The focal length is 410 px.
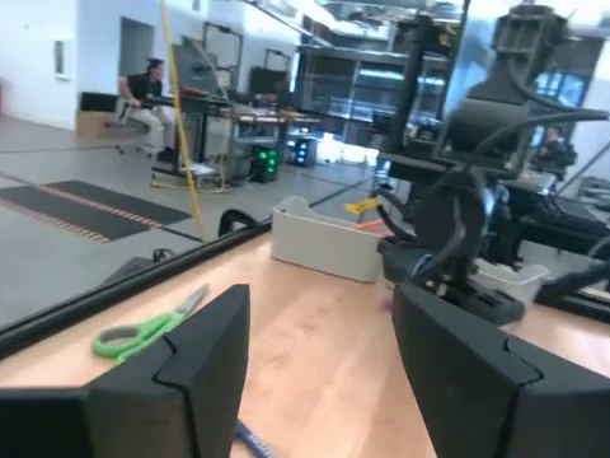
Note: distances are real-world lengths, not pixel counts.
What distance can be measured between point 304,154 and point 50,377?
522.3 centimetres

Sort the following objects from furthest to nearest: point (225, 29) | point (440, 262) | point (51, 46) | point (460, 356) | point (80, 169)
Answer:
point (51, 46) > point (225, 29) > point (80, 169) > point (440, 262) > point (460, 356)

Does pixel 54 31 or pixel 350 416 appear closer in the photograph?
pixel 350 416

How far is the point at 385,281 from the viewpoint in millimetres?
656

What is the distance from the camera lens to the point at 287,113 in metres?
5.12

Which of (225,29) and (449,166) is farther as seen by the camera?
(225,29)

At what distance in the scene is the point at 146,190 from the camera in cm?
404.0

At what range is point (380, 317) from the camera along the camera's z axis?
541 millimetres

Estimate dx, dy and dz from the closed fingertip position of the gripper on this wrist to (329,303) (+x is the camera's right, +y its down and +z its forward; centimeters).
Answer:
(2.8, 8.0, 44.6)

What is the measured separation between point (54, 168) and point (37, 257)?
2.33 metres

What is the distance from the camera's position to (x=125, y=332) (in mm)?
402

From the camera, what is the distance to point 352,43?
16.531ft

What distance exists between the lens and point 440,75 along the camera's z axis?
1.19 meters

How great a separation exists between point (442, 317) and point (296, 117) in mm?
5219

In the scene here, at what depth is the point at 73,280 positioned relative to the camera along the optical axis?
2.15 metres

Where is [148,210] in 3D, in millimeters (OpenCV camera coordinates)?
(-1353, -158, 3484)

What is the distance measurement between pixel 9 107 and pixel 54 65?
2.826ft

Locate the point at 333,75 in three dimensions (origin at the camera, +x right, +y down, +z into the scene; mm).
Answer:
(338, -1839, 4976)

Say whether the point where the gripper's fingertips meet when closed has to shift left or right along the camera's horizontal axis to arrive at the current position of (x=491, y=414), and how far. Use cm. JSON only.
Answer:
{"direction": "right", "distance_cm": 2.4}

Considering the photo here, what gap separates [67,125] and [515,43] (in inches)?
258.22

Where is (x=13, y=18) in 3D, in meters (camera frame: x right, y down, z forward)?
(-3.900, -2.813, 5.301)

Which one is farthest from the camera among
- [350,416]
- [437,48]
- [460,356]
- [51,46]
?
[51,46]

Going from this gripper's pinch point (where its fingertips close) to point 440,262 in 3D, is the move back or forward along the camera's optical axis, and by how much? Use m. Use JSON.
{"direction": "forward", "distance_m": 0.292}

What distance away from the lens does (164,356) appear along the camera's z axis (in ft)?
0.21

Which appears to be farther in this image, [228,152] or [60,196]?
[228,152]

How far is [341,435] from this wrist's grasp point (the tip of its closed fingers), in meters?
0.27

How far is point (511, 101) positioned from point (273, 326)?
342 mm
